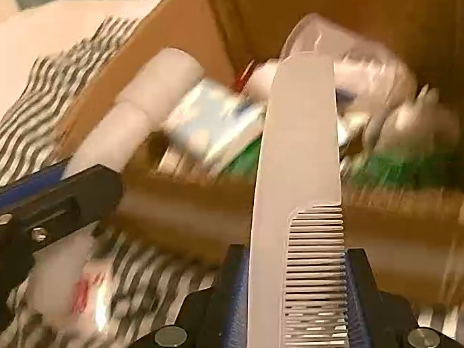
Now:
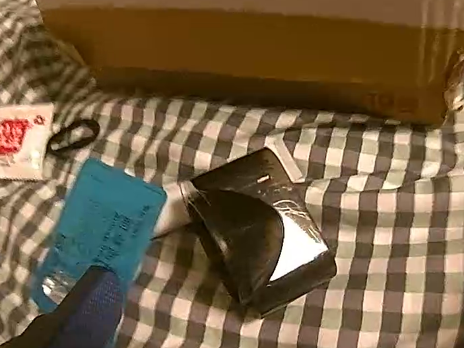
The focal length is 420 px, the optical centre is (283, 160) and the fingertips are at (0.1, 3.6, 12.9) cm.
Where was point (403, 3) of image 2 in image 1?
[428, 263]
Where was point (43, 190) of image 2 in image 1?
[110, 346]
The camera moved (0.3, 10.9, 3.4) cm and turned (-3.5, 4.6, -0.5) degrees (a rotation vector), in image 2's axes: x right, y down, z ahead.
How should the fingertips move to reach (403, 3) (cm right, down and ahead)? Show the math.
In image 1: (428, 263)
Lens distortion: too large to triangulate
Depth by eye ≈ 17.0 cm
Right of the camera ≈ 5.3 cm
Down from the camera ≈ -6.9 cm
From the fingertips = (right, down, depth) − fingertips = (5.3, -6.9, 17.0) − (0.1, 3.6, 12.9) = (5.2, -10.5, 4.1) cm
If I closed now, would that point be between the fingertips? no
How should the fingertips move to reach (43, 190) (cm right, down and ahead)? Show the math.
In image 1: (110, 346)
Lens distortion: too large to triangulate
Depth by eye ≈ 25.1 cm
Right of the camera ≈ -16.3 cm
Down from the camera ≈ 2.0 cm
From the fingertips = (right, down, depth) − fingertips = (-16.3, 2.0, 25.1) − (0.1, 3.6, 12.9) = (-16.4, -1.6, 12.2) cm
If I closed now, would that point be between the fingertips? no
